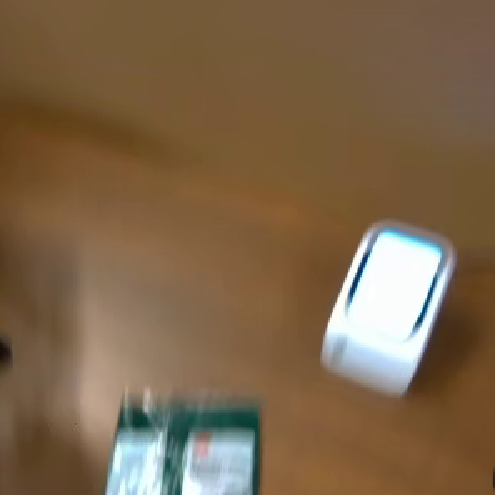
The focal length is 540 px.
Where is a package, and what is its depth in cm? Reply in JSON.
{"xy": [182, 482], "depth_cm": 49.9}
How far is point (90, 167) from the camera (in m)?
0.810
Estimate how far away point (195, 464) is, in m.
0.509
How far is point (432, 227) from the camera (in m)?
0.622
